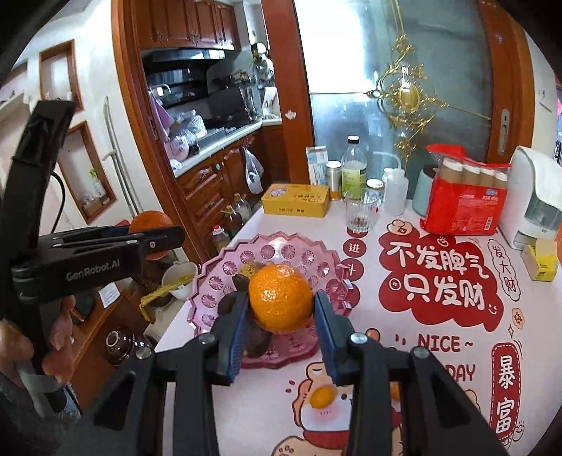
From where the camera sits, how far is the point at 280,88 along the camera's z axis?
52.9 centimetres

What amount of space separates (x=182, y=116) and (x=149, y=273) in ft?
3.96

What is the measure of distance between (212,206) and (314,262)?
1.28m

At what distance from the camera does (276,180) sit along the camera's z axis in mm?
2328

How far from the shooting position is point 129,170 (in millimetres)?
1003

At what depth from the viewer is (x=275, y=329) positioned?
0.11 m

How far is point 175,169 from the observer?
42.94 inches

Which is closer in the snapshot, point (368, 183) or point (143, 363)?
point (143, 363)

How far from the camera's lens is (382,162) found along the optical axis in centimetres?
59.6

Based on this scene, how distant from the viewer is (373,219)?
510mm

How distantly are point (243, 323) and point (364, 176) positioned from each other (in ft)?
1.84

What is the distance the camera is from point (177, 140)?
3.687ft

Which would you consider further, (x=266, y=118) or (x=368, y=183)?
(x=266, y=118)

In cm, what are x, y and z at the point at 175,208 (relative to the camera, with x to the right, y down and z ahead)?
(-59.7, -18.7, 109.1)

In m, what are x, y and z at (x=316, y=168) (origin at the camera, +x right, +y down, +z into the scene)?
(0.109, -0.230, 0.639)

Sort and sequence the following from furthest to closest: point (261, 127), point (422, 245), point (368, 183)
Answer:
point (261, 127) > point (368, 183) > point (422, 245)

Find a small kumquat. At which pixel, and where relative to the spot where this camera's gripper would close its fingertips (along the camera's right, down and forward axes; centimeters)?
[321,396], offset (5.3, 17.4, 10.3)

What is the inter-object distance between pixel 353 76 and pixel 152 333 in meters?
1.67
